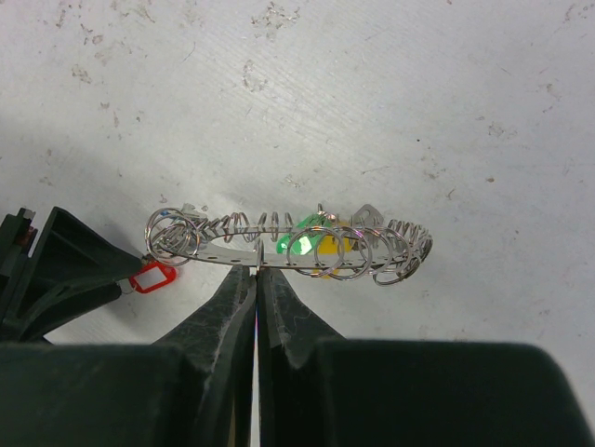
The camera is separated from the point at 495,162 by 30.7 cm.
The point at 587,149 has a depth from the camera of 30.0 cm.
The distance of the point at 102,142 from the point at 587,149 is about 37.4 cm.
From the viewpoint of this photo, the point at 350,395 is 3.2 cm away.
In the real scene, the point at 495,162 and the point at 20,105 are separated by 39.9 cm, point to point.
